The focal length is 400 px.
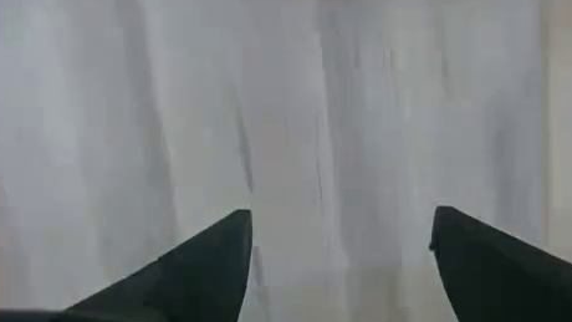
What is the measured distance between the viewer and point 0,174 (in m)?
0.200

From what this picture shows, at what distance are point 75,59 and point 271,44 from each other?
93mm

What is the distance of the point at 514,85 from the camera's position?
0.708ft

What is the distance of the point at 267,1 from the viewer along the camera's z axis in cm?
19.5

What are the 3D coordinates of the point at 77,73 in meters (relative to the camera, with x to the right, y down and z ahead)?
(-0.098, -0.041, 0.193)

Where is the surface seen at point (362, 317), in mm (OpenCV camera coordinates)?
(45, 92, 237)

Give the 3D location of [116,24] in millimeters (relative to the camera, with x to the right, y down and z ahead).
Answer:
(-79, -64, 190)

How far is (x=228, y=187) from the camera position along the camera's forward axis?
8.38 inches

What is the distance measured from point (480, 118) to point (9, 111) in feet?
0.785

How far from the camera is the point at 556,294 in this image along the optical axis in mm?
61

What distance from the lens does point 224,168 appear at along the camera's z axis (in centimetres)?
21.0

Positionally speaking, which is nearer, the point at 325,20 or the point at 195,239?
the point at 195,239

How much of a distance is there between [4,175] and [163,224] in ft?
0.257

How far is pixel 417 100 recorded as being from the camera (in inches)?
8.36

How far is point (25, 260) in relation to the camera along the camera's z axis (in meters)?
0.211

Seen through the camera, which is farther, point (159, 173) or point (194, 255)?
point (159, 173)

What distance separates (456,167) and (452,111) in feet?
0.105

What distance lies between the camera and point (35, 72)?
19.2 cm

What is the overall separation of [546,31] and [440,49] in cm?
6.2

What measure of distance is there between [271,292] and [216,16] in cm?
14.9
